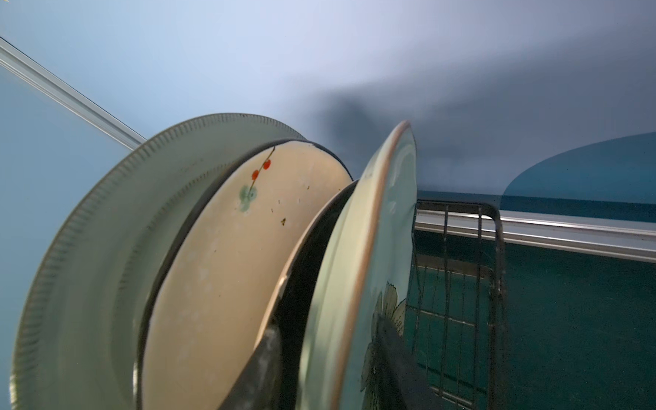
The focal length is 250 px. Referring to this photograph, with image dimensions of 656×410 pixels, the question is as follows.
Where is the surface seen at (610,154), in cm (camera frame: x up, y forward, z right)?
(4.6, 24.8, 27.2)

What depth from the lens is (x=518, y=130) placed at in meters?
0.254

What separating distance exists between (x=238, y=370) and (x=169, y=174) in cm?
10.3

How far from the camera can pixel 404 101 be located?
26.5cm

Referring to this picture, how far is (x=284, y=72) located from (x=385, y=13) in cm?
12.7

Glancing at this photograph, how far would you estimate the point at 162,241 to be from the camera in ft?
0.416

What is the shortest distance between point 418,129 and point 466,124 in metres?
0.049

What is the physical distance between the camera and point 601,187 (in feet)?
0.944

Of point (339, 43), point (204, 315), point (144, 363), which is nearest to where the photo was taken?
point (144, 363)

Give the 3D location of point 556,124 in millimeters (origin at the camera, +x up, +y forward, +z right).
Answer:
(71, 236, 213)

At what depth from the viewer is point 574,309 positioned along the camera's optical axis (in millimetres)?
322

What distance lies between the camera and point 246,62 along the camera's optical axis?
28.4 centimetres

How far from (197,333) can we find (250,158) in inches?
3.10

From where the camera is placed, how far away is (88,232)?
0.322ft

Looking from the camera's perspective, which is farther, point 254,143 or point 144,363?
point 254,143

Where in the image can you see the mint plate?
(388, 227)

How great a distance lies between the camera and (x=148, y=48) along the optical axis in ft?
1.040

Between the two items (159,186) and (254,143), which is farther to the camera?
(254,143)
